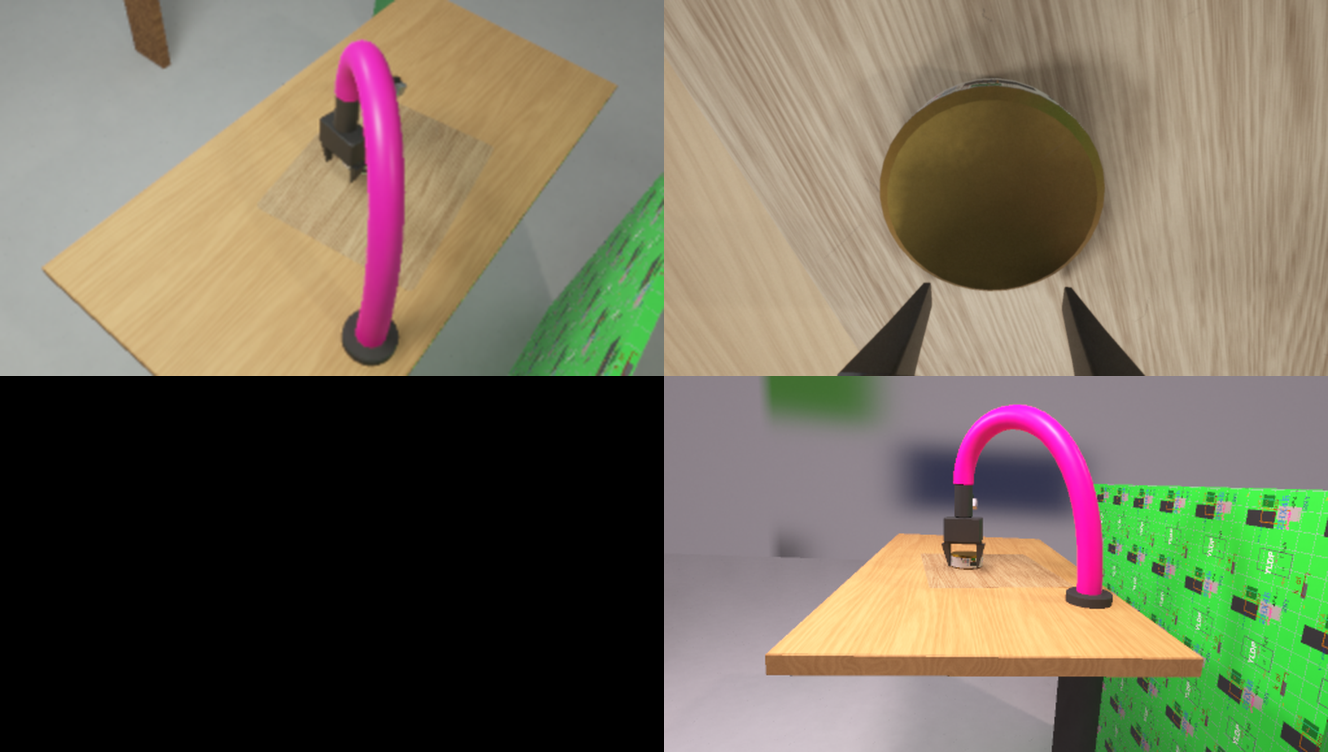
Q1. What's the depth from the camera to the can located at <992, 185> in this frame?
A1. Its depth is about 120 mm.

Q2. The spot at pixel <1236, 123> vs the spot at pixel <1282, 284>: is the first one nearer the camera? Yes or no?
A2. yes

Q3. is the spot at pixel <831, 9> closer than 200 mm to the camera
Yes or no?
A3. yes

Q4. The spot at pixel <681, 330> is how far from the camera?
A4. It's 190 mm away.

